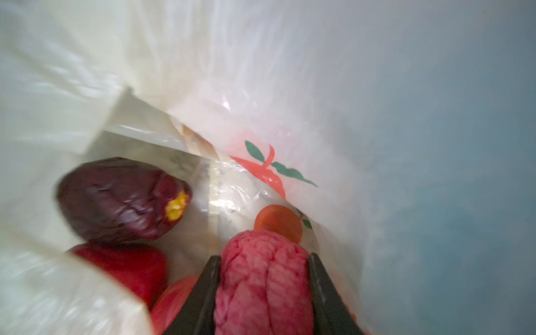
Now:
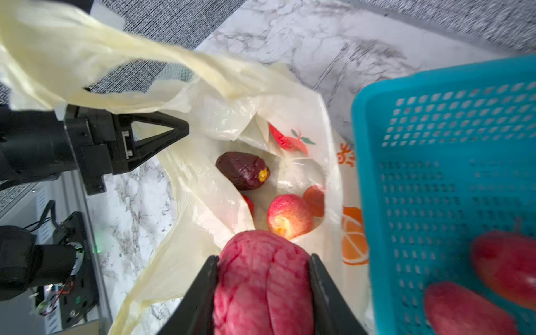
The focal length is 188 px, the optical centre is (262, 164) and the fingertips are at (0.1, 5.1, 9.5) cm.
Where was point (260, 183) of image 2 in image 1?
[172, 224]
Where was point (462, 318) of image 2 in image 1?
out of view
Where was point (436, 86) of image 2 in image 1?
out of view
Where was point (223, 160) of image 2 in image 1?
[71, 193]
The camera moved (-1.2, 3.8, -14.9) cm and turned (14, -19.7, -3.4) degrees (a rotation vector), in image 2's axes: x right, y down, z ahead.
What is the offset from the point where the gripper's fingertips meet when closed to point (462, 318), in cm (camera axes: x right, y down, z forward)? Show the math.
In image 1: out of view, so can't triangulate
Depth ≈ 15.9 cm
Right of the camera ≈ 17.0 cm
Down from the camera ≈ 12.2 cm
Offset = (right, down, depth) − fingertips = (17.0, 12.2, 15.9) − (0.1, 5.1, 9.5) = (16.9, 7.1, 6.4) cm
Between the fingers? no
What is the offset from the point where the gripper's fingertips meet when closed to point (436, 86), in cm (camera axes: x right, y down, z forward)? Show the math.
In image 1: out of view, so can't triangulate
Depth ≈ 18.6 cm
Right of the camera ≈ 17.3 cm
Down from the camera ≈ -7.3 cm
Offset = (right, down, depth) − fingertips = (17.3, -7.3, 18.6) − (0.1, 5.1, 9.5) = (17.2, -12.4, 9.1) cm
Between the fingers? no
